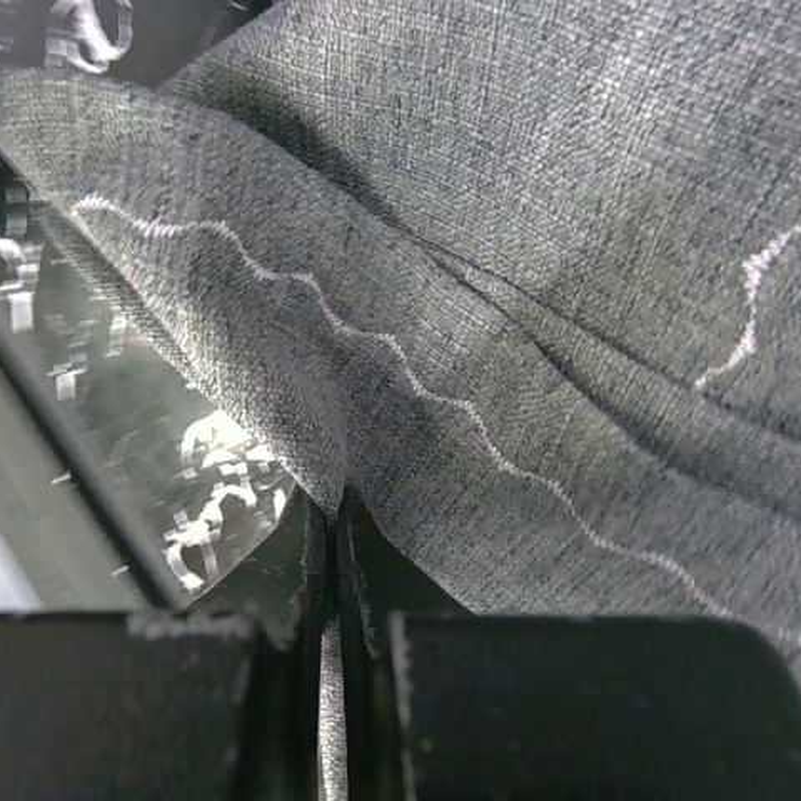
[request] Check whether the cloth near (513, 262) lies right of the TCP.
[A] No [B] Yes
[reply] [B]
[request] What's the camera depth reading for the cloth?
[A] 26 centimeters [B] 12 centimeters
[reply] [B]
